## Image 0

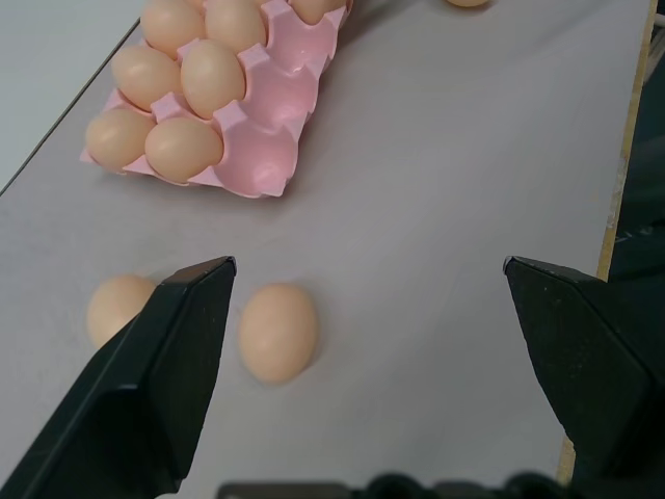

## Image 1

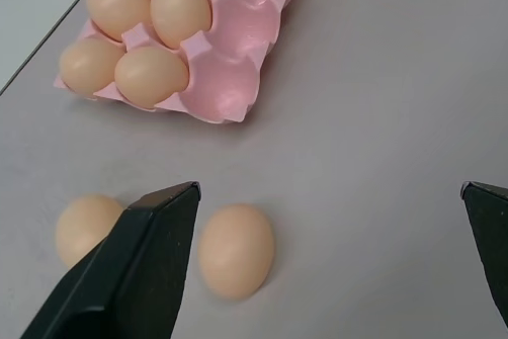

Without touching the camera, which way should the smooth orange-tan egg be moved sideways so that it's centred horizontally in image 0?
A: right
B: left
A
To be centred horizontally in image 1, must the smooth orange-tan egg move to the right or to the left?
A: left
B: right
B
